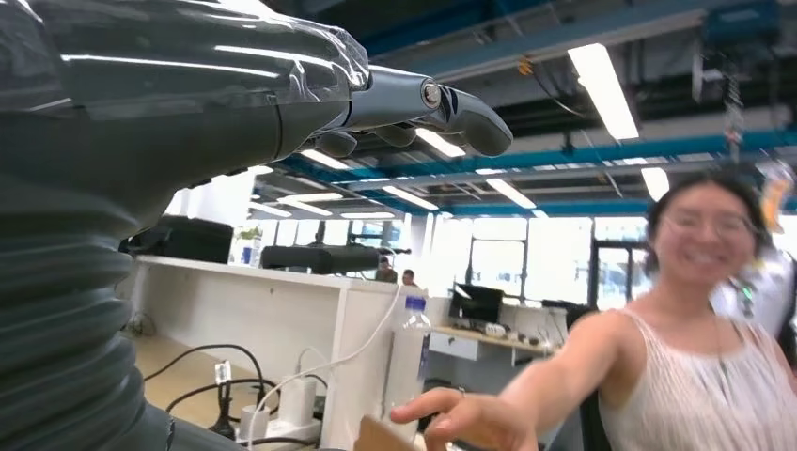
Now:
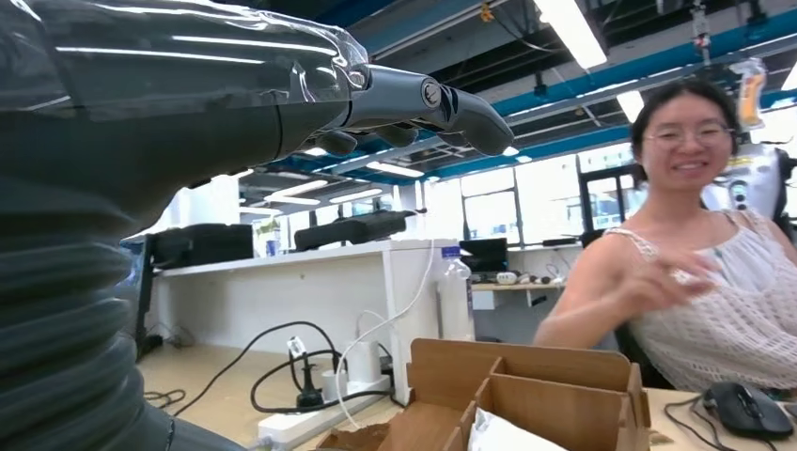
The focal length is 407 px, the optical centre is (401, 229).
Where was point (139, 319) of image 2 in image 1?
hidden
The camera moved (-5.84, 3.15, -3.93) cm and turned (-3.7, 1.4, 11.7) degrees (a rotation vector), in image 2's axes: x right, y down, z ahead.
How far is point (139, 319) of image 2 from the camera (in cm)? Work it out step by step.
In image 1: hidden, so can't triangulate
Estimated depth ≈ 111.7 cm
